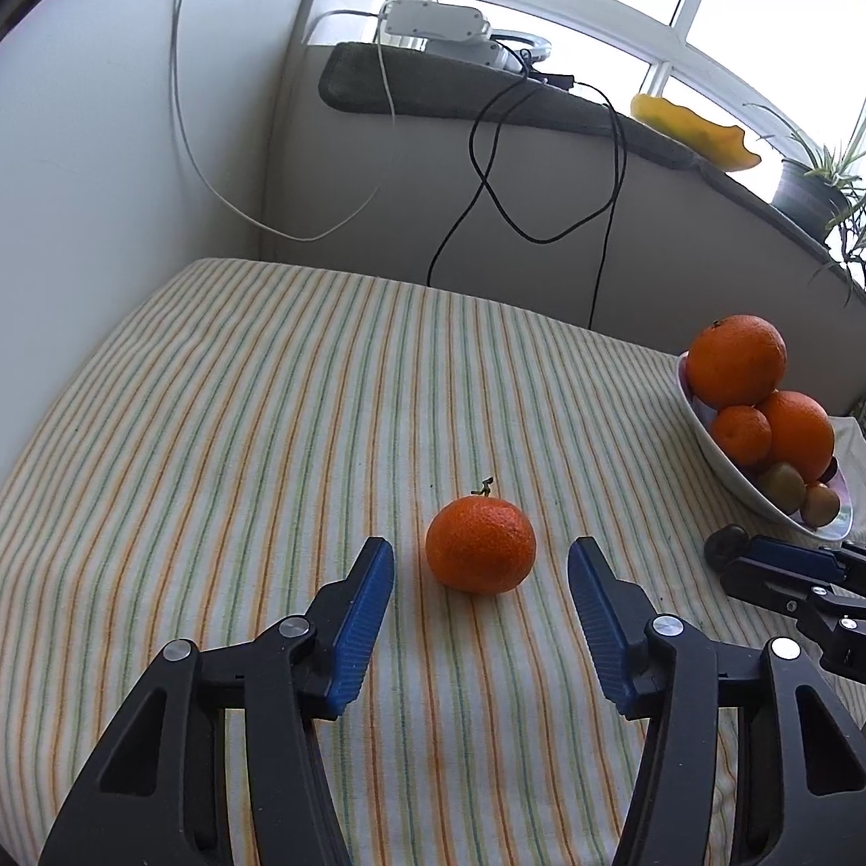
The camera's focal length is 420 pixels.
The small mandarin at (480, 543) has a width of 37 millimetres.
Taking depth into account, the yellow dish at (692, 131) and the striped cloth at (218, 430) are 562 millimetres apart.
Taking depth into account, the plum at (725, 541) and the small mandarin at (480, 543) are 132 millimetres apart.
